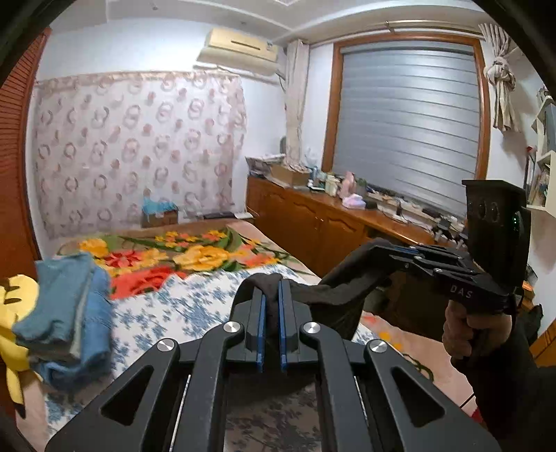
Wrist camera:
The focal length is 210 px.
The surface at (369, 87) closer than the surface at (116, 321)? (Y/N)
Answer: N.
Estimate how far the surface at (369, 87) lies from the surface at (370, 123) in the physical scene.
Answer: 37.0 cm.
How far is the surface at (223, 362) from me, looking through this camera?
Answer: 6.0 cm.
I'm wondering how far the surface at (116, 321) is from the surface at (112, 357).
Answer: 9.4 cm.
Give the 3D distance separating the surface at (306, 349) and the surface at (223, 362).
Answer: 3.0 cm.
From where this photo was taken, how far away is the surface at (201, 199)?
Answer: 209.0 cm.
How do the surface at (370, 123) and the surface at (112, 357) compare, which is closer to the camera?
Answer: The surface at (112, 357).
Estimate the distance from the camera to the surface at (306, 349).
Answer: 7.0 cm.
